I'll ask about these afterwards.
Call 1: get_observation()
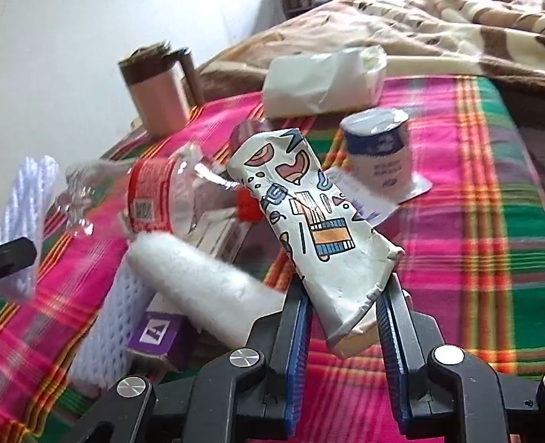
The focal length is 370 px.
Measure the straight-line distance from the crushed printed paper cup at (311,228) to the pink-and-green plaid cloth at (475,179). Roughly 0.203 m in a straight line.
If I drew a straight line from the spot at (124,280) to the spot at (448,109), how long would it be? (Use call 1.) About 0.349 m.
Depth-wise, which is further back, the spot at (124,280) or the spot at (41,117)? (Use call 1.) The more distant is the spot at (41,117).
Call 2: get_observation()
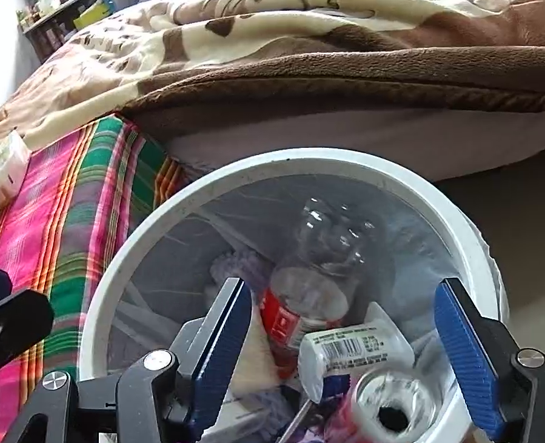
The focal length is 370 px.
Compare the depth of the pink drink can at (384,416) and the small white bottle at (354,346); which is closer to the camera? The pink drink can, by the look of it.
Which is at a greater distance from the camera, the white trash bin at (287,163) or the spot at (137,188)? It would be the spot at (137,188).
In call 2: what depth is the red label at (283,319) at That's 0.246 m.
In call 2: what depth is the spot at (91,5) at Looks like 1.963 m.
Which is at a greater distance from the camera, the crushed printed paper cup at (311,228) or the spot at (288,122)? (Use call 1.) The more distant is the spot at (288,122).
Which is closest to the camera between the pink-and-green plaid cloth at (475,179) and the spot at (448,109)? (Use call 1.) The pink-and-green plaid cloth at (475,179) is nearer the lens.
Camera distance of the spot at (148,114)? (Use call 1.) 0.527 m or so.
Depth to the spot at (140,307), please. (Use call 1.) Depth: 0.234 m.
